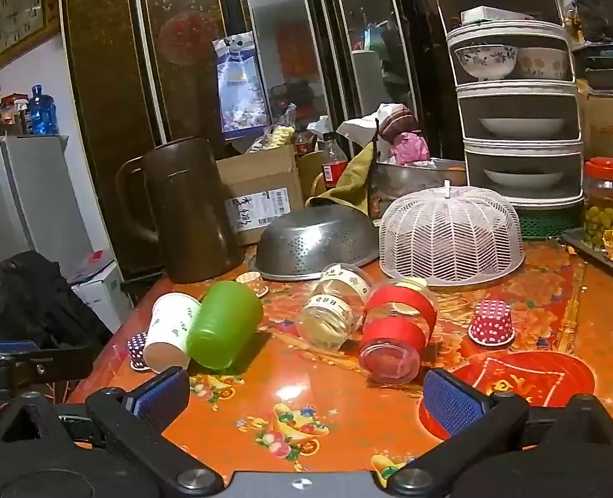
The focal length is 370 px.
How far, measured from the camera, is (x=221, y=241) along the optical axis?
660 mm

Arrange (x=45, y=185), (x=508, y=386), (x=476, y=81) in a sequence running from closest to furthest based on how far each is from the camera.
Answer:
1. (x=508, y=386)
2. (x=476, y=81)
3. (x=45, y=185)

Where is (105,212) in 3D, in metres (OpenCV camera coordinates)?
(-0.728, -0.146, 1.200)

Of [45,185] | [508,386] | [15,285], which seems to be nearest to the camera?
[508,386]

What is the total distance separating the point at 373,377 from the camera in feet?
1.019

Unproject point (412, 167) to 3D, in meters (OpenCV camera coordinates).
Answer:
(0.216, -0.172, 0.727)

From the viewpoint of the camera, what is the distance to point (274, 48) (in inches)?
43.54

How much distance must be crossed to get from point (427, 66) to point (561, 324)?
3.682 feet

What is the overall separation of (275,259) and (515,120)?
0.471m

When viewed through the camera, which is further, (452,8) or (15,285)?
(15,285)

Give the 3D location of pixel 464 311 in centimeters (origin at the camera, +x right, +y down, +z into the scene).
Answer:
(17.9, 6.8, 38.8)

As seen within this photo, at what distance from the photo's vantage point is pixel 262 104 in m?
1.106

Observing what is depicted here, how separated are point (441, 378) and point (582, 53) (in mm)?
1138

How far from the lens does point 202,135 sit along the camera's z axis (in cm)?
115.3

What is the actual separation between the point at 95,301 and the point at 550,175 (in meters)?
1.363

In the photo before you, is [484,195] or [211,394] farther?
[484,195]

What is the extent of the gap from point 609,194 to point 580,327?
0.770ft

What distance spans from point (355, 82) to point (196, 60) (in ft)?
1.776

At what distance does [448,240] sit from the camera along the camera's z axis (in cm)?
43.0

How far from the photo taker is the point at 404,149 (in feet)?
2.389

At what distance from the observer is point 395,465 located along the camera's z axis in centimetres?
21.9

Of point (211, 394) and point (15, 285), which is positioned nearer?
point (211, 394)

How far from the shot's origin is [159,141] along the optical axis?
3.810ft
